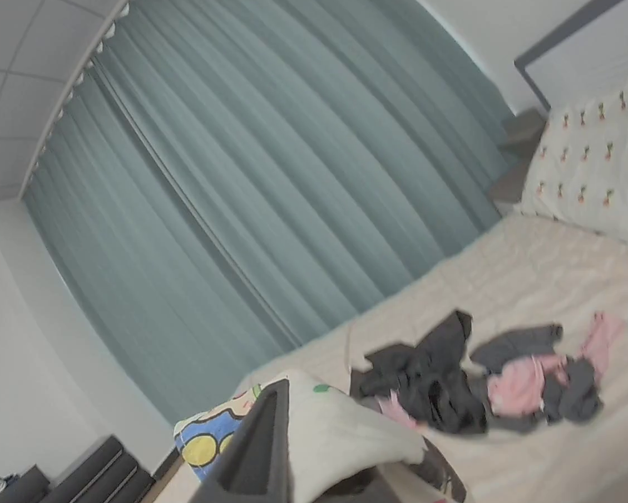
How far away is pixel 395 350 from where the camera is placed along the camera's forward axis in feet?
2.445

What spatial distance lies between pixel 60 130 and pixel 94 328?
1.752 m

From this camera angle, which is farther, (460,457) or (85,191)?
(85,191)

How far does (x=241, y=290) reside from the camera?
1678mm

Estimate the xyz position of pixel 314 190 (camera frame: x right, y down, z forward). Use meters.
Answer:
(0.006, -0.309, 1.458)

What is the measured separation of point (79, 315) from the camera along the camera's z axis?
203.8 cm

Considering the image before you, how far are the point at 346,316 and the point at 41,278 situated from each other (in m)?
2.567

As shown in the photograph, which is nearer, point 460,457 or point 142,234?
point 460,457

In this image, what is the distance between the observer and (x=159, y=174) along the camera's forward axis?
5.246 ft

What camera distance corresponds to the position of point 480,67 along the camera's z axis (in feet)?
3.760

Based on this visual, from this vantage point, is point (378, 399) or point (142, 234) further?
point (142, 234)

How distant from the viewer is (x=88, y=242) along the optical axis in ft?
6.152

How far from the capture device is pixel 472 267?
0.937 meters

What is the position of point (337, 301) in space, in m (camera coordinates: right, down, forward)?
(0.131, 0.273, 1.587)

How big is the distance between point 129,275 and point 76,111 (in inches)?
53.80

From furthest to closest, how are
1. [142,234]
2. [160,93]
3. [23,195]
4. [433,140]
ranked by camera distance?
[23,195], [142,234], [160,93], [433,140]

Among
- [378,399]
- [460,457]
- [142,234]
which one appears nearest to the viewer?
[460,457]

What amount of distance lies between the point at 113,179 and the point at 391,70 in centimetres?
188.4

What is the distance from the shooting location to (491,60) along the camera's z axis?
1.009 m

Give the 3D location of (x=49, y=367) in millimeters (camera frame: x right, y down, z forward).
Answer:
(-2217, 1039, 1762)

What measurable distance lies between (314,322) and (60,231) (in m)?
2.287

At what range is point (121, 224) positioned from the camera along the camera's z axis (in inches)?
69.10

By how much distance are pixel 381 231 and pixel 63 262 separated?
2.640 metres
